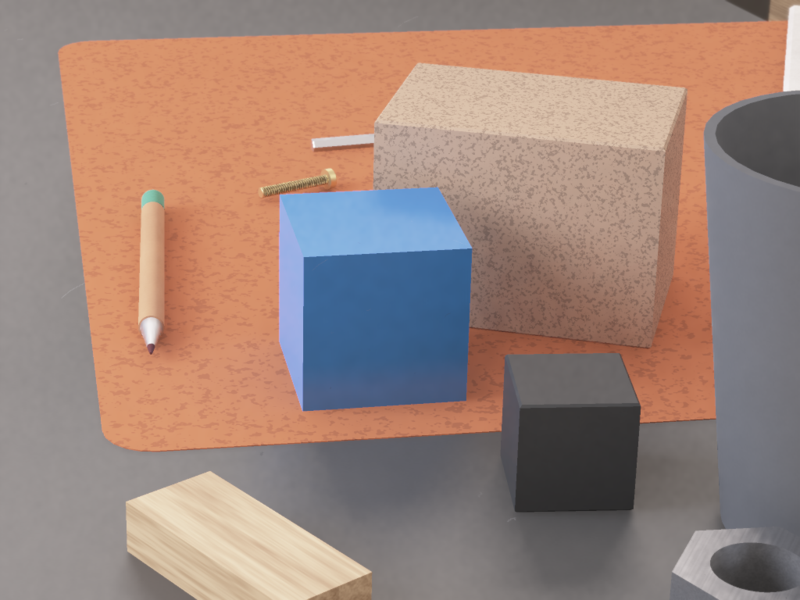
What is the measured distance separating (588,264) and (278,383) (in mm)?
106

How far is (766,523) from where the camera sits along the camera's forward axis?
1.996 feet

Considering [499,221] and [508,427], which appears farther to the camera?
[499,221]

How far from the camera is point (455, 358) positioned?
68.9cm

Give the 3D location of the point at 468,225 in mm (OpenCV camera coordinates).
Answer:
(22, -24, 729)

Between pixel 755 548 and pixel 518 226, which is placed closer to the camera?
pixel 755 548

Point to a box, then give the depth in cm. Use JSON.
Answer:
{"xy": [547, 193], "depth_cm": 71.9}

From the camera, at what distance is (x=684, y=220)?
2.737 ft

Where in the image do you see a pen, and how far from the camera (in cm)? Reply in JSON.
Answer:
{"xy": [151, 269], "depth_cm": 76.1}

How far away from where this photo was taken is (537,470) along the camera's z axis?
2.063 feet

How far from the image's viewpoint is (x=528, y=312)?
0.74 meters

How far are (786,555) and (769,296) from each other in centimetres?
6.5

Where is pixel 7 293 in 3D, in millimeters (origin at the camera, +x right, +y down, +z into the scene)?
(-130, -2, 762)

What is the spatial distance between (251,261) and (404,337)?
4.79 inches

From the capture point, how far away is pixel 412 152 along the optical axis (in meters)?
0.72

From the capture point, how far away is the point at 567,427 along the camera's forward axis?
624mm

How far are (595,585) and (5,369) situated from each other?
211mm

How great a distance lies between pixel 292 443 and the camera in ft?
2.19
